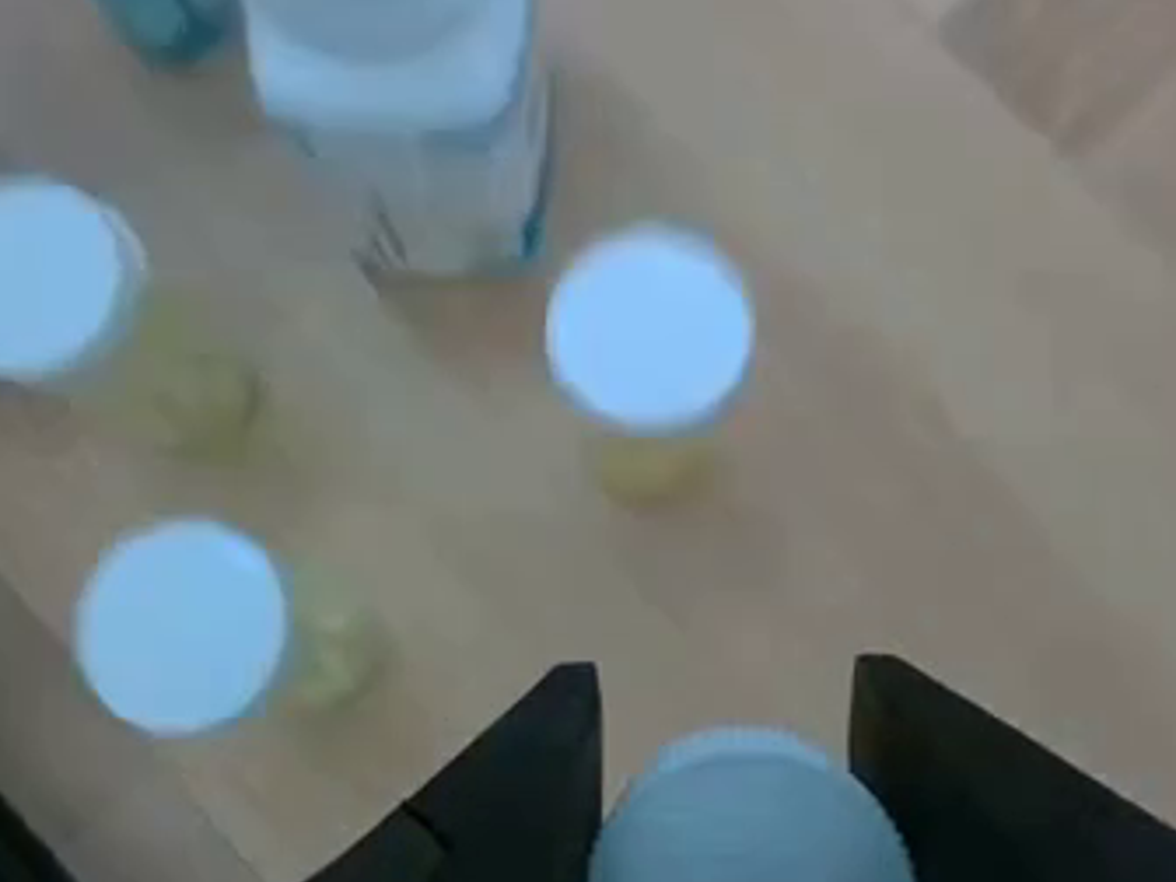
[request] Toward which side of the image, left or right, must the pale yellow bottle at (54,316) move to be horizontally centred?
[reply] right
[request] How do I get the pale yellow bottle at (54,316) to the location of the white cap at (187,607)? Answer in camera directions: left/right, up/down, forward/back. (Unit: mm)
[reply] right: 19, then down: 37, then back: 5
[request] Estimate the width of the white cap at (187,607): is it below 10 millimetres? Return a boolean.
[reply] False
